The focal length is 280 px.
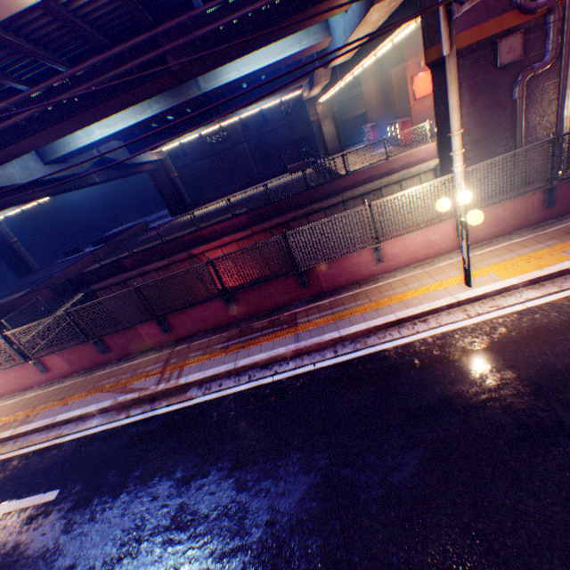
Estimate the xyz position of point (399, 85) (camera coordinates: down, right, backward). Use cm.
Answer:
(-1627, 931, -2319)

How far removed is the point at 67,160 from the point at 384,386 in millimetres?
22839

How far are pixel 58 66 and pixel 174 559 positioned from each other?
14.4m

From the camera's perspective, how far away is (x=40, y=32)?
8656 millimetres

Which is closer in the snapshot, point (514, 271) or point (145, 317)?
point (514, 271)

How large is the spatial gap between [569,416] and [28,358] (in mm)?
13531

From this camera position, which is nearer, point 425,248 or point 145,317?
point 425,248

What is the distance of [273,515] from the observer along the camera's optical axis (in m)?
4.24

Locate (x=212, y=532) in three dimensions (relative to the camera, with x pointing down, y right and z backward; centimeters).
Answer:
(376, -110, -433)

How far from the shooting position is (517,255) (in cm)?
712

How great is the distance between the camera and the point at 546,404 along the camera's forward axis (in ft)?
13.9

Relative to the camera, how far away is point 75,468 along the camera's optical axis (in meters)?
6.42

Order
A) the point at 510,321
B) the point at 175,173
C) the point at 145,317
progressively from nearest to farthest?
the point at 510,321
the point at 145,317
the point at 175,173

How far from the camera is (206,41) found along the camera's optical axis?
405 inches

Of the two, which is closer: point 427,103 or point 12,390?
point 12,390

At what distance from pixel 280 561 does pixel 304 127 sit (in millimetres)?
50458

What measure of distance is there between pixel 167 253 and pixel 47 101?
9.72 meters

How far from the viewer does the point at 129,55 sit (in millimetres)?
10383

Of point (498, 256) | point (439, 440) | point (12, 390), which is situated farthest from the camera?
point (12, 390)

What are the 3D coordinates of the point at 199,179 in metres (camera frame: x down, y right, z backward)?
(-17.67, -14.24, -47.72)

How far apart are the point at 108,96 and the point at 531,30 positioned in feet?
44.5

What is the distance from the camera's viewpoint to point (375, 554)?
3494 millimetres

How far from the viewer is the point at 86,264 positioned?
27.4 meters
